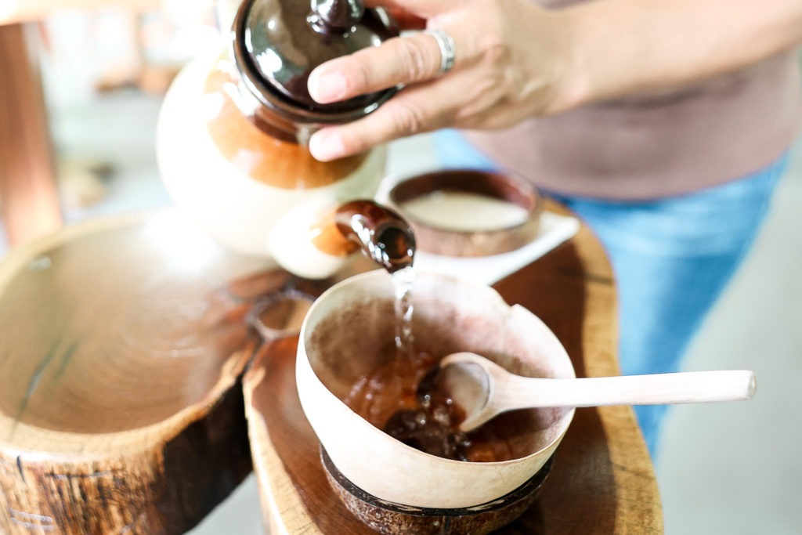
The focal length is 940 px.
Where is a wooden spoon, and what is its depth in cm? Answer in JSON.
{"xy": [597, 391], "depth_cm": 40.4}
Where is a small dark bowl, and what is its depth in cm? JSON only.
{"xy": [471, 236], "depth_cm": 56.6}
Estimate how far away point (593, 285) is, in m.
0.564
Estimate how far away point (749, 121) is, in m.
0.627
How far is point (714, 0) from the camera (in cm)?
56.6
